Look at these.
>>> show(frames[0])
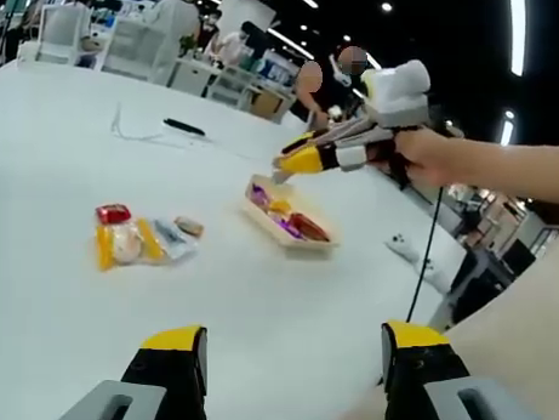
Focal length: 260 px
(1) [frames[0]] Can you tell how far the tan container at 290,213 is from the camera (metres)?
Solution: 0.50 m
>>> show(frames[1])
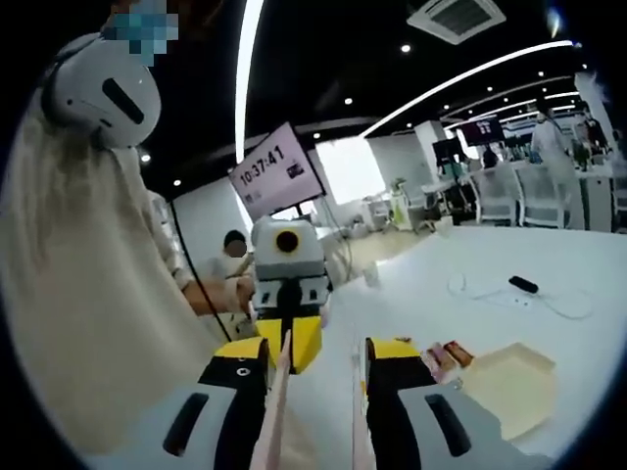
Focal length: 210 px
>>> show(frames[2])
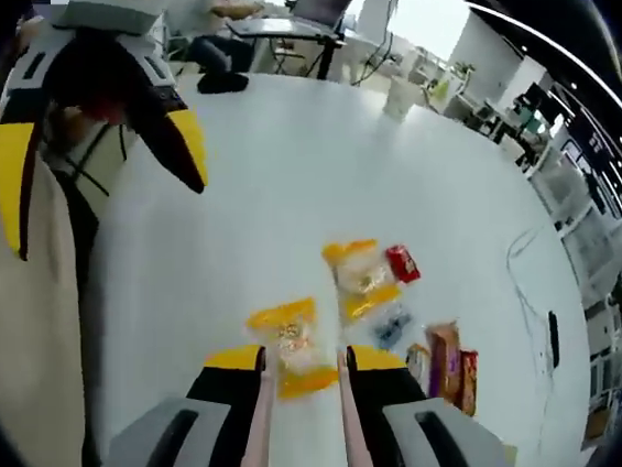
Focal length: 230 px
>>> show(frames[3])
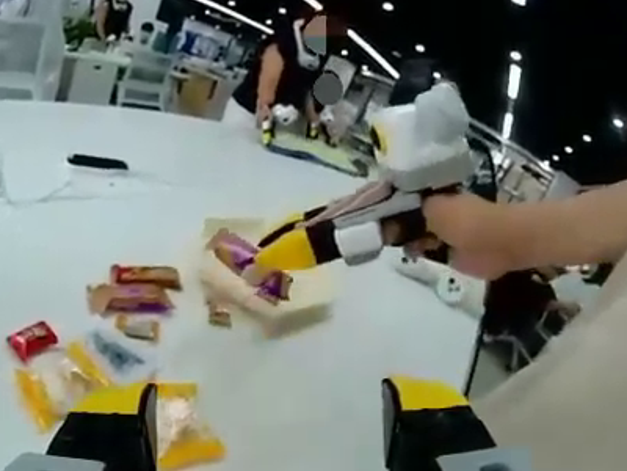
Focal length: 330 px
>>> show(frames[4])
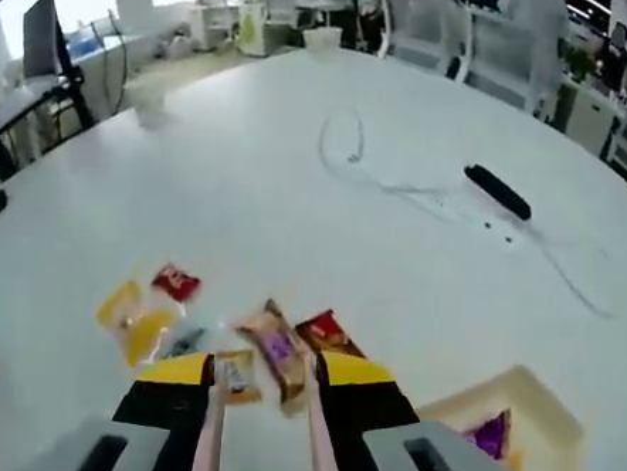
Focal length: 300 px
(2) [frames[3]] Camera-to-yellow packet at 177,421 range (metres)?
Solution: 0.20 m
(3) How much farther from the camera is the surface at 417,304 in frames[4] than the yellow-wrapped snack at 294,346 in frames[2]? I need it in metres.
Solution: 0.10 m
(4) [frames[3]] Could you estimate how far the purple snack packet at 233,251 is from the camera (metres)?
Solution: 0.27 m
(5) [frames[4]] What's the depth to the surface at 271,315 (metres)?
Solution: 0.23 m
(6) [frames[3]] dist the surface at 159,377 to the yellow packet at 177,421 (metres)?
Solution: 0.06 m
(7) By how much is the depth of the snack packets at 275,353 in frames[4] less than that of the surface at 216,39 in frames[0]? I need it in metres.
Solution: 3.27 m
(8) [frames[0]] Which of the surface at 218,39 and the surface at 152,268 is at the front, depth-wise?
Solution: the surface at 152,268
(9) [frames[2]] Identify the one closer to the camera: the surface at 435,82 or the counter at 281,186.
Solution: the counter at 281,186
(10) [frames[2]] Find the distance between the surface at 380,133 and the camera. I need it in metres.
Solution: 0.38 m
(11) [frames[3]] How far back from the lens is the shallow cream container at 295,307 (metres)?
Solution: 0.40 m
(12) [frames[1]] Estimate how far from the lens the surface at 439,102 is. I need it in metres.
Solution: 3.72 m
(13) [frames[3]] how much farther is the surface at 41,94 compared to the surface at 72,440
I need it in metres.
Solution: 1.15 m
